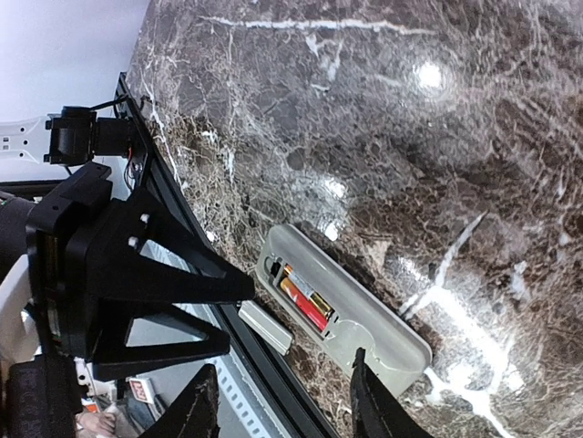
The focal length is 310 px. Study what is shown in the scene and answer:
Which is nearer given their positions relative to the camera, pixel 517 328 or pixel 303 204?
pixel 517 328

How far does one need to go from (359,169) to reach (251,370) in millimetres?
207

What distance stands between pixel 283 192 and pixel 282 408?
0.613 ft

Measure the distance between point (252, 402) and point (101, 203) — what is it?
0.241 metres

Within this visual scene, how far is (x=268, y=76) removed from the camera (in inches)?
8.85

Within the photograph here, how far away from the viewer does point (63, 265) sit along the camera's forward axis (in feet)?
0.333

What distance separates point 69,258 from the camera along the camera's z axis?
95 mm

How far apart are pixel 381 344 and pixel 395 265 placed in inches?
1.70

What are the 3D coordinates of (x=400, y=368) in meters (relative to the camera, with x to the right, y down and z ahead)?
(0.060, 0.076, 0.141)

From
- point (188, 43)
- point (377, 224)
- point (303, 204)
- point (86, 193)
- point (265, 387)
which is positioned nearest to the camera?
point (86, 193)

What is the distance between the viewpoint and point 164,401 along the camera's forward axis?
1.566ft

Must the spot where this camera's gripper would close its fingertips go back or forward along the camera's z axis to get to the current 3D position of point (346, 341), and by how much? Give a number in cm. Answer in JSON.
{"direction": "forward", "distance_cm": 6.9}

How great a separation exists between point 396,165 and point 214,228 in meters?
0.189

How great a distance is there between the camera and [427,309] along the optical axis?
5.87 inches

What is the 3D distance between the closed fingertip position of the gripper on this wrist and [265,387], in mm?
192

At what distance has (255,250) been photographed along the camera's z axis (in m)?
0.250

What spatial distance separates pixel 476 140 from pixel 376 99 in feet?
0.202

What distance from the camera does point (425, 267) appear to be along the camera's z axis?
0.490ft

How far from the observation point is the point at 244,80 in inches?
9.73

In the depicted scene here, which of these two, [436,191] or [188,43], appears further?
[188,43]

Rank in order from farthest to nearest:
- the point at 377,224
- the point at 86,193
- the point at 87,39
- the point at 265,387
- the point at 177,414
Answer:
1. the point at 87,39
2. the point at 265,387
3. the point at 377,224
4. the point at 86,193
5. the point at 177,414

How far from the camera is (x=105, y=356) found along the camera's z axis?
0.125 m

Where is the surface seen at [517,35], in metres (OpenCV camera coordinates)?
(0.111, -0.087, 0.100)

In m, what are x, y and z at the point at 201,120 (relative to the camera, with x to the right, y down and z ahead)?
(-0.083, -0.101, 0.301)

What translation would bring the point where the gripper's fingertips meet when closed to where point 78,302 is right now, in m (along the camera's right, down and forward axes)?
(-0.082, -0.019, 0.010)

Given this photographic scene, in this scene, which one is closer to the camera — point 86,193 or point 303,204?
point 86,193

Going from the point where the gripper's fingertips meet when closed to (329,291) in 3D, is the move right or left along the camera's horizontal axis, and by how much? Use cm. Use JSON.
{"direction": "right", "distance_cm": 2.6}
